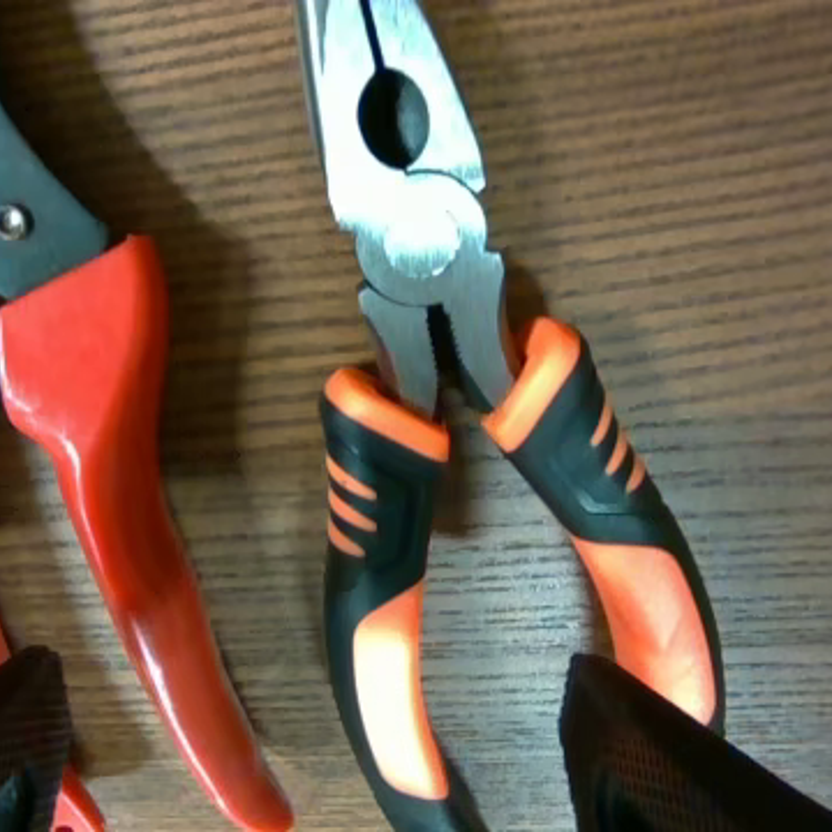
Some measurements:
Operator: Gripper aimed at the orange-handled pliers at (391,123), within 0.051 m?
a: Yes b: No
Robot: b
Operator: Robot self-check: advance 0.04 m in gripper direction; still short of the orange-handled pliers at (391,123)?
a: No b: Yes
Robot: a
